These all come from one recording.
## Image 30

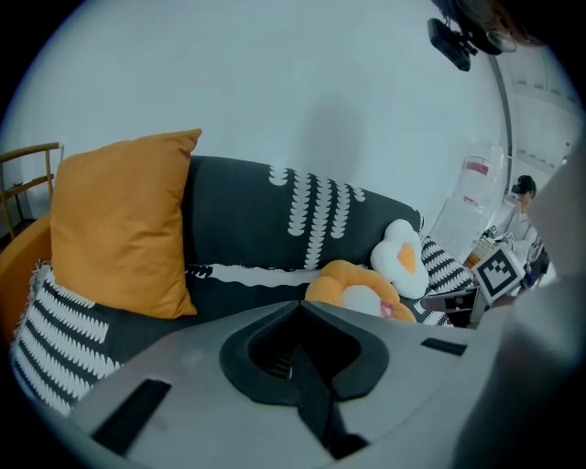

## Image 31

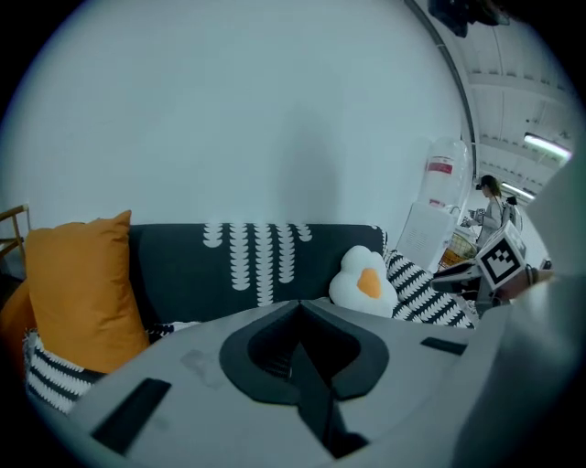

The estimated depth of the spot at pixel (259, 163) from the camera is 334 mm.
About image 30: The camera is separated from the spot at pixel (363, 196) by 417 mm.
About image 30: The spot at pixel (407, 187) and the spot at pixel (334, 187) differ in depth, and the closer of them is the spot at pixel (334, 187).
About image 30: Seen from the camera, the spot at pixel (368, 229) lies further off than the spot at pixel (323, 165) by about 59 mm.
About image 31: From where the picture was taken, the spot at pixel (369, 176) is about 507 mm away.
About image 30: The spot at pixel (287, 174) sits 337 mm from the camera.
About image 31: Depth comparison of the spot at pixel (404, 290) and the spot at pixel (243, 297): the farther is the spot at pixel (404, 290).
